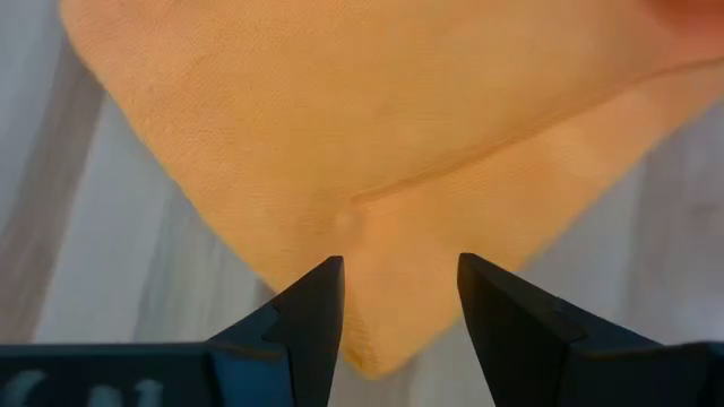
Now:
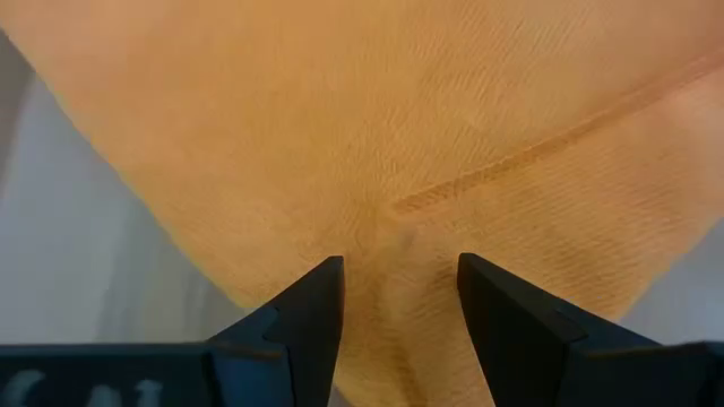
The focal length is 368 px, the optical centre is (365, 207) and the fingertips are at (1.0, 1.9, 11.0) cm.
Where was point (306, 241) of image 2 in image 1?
[288, 225]
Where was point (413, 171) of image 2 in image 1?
[366, 175]
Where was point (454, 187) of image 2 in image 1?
[393, 188]
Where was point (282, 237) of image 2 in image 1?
[272, 222]
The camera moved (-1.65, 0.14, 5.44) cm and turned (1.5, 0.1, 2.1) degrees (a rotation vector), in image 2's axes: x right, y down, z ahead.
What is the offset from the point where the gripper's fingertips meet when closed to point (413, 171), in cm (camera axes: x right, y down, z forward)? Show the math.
Match in image 1: (366, 175)
Lens distortion: small
Without the rotation = (366, 175) rotated by (-1.5, -0.1, -2.1) degrees = (364, 185)
Parallax in x = 364 - 413 = -49 px
Pixels from centre = 364 - 365 = -1 px
Depth = (focal length × move right - pixels from centre × move ahead) / parallax = (368 × (-1.65) - (-1) × 5.44) / (-49) = (-607.2 - (-5.44)) / (-49) = -601.76 / (-49) = 12.3 cm
Right of the camera = (x - centre x) × depth / focal length = (413 - 365) × 12.3 / 368 = 1.6 cm
Down from the camera = (y - centre y) × depth / focal length = (171 - 207) × 12.3 / 368 = -1.2 cm
From the fingertips = (right, down, depth) - fingertips = (1.6, -1.2, 12.3) - (1.0, 1.9, 11.0) = (0.6, -3.1, 1.3) cm
Between the fingers? no
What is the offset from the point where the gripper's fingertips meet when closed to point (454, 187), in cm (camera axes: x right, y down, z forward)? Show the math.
Match in image 1: (393, 188)
Lens distortion: small
Without the rotation = (393, 188) rotated by (-1.5, -0.1, -2.1) degrees = (392, 197)
Parallax in x = 392 - 454 = -62 px
Pixels from centre = 392 - 365 = 27 px
Depth = (focal length × move right - pixels from centre × move ahead) / parallax = (368 × (-1.65) - 27 × 5.44) / (-62) = (-607.2 - 146.88) / (-62) = -754.08 / (-62) = 12.2 cm
Right of the camera = (x - centre x) × depth / focal length = (454 - 365) × 12.2 / 368 = 3.0 cm
Down from the camera = (y - centre y) × depth / focal length = (187 - 207) × 12.2 / 368 = -0.7 cm
From the fingertips = (right, down, depth) - fingertips = (3.0, -0.7, 12.2) - (1.0, 1.9, 11.0) = (2.0, -2.6, 1.2) cm
Between the fingers? no
